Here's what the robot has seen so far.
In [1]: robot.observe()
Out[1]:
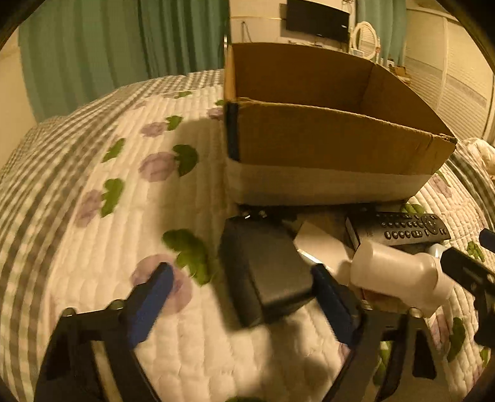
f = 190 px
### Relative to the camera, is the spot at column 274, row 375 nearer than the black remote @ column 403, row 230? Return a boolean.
true

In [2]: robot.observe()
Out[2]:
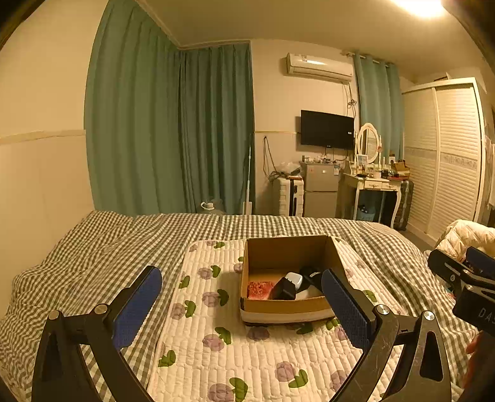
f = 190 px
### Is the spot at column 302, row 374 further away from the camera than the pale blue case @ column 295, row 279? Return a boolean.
false

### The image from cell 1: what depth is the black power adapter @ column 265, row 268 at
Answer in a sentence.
The black power adapter @ column 265, row 268 has a depth from the camera of 101mm.

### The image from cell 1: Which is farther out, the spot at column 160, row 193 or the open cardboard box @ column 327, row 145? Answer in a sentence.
Out of the spot at column 160, row 193 and the open cardboard box @ column 327, row 145, the one further from the camera is the spot at column 160, row 193.

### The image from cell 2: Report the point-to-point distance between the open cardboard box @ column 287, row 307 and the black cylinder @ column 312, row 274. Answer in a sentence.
The distance of the open cardboard box @ column 287, row 307 from the black cylinder @ column 312, row 274 is about 143mm.

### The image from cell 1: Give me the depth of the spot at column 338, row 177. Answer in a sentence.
The camera's distance to the spot at column 338, row 177 comes out to 125mm.

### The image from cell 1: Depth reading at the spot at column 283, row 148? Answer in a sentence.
The spot at column 283, row 148 lies at roughly 106mm from the camera.

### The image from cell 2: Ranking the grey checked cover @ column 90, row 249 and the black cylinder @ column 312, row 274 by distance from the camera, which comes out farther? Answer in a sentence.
Of the grey checked cover @ column 90, row 249 and the black cylinder @ column 312, row 274, the one with the larger depth is the grey checked cover.

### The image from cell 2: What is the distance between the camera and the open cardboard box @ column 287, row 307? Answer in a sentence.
Measured from the camera, the open cardboard box @ column 287, row 307 is 319mm away.

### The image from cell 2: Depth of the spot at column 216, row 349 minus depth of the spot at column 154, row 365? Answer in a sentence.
The extra depth of the spot at column 216, row 349 over the spot at column 154, row 365 is 63mm.

